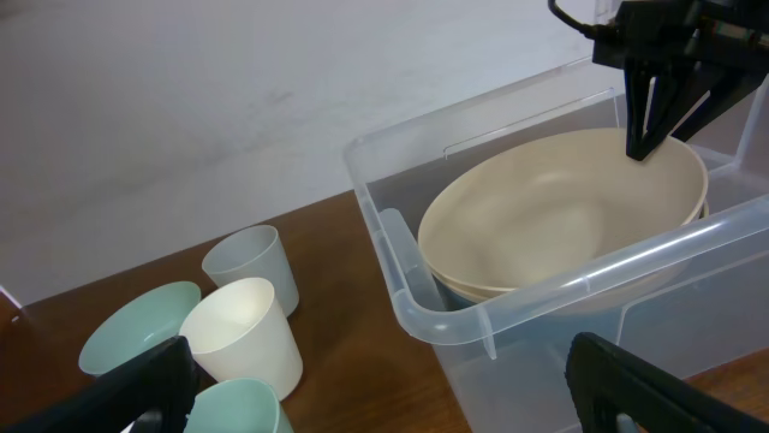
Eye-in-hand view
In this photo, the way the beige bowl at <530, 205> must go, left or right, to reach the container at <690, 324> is right.
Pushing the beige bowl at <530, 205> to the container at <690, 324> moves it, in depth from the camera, closer
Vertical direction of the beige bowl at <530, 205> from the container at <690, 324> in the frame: up
